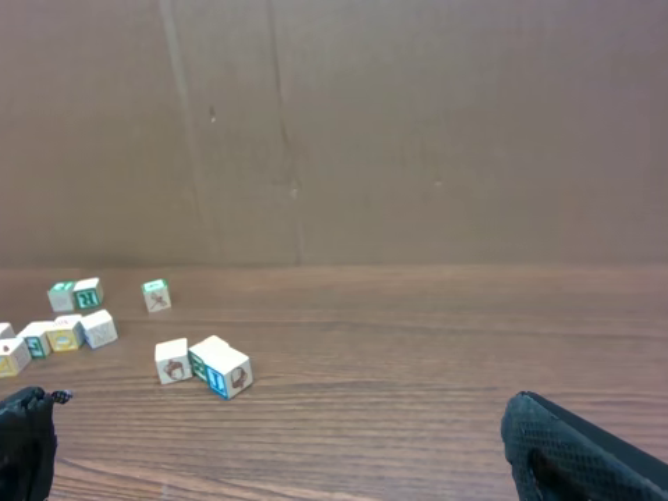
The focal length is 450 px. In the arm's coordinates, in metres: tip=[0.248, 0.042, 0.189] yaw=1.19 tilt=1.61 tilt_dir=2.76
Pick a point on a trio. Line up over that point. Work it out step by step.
Trio: pixel (205, 365)
Going straight down, the gripper lands: below the picture
Error right in the picture ≈ -0.103 m
Error up in the picture ≈ 0.271 m
Picture right, in the arm's axes = (cos(yaw), sin(yaw)) = (cos(1.19), sin(1.19)) = (0.372, 0.928)
Picture up, in the arm's axes = (-sin(yaw), cos(yaw)) = (-0.928, 0.372)
Move = error right × picture right + error up × picture up = -0.103 × (0.372, 0.928) + 0.271 × (-0.928, 0.372) = (-0.290, 0.005) m
Goal = tip + move = (0.248, 0.042) + (-0.290, 0.005) = (-0.042, 0.047) m
Length of the move = √((-0.290)² + 0.005²) = 0.290 m
Already lined up (within 0.02 m)? 0.290 ≥ 0.02, so no
